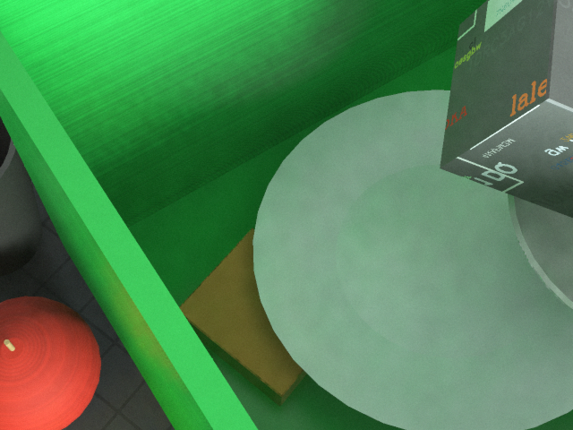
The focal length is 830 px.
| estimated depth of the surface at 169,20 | 35 cm |
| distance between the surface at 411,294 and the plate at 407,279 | 1 cm |
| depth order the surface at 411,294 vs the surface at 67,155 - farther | the surface at 411,294 |
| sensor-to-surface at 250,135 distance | 48 cm |
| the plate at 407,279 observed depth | 44 cm |
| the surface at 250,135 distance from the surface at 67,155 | 23 cm |
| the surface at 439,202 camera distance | 47 cm |
